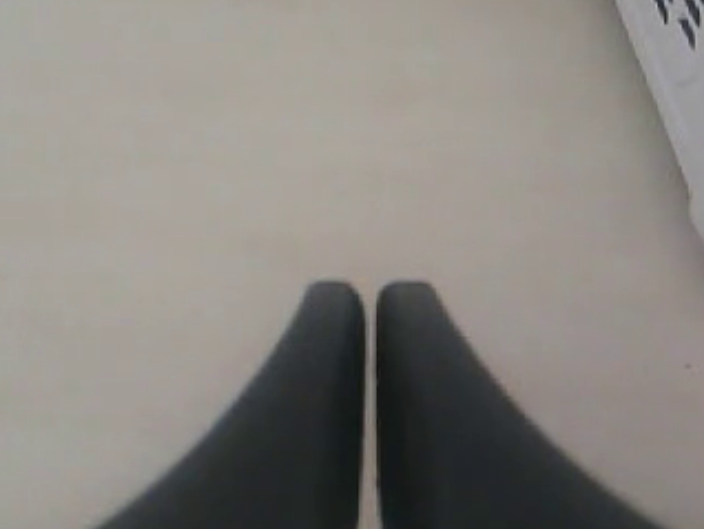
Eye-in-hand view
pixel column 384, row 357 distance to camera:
0.097 meters
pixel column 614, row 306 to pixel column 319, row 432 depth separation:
0.321 meters
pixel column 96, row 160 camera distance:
0.465 meters
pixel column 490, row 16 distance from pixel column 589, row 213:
0.173 meters
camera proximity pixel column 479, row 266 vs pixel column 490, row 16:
pixel column 479, row 266
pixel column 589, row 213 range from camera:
0.447 meters
